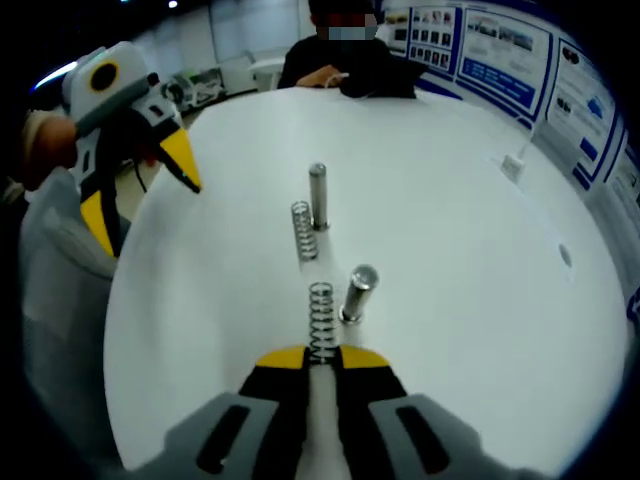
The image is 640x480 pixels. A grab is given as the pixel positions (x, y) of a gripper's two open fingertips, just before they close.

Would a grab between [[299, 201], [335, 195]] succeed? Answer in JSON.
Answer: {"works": true}

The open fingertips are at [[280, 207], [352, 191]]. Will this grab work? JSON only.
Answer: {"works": true}

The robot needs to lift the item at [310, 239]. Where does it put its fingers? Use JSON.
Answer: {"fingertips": [[298, 186], [329, 224]]}

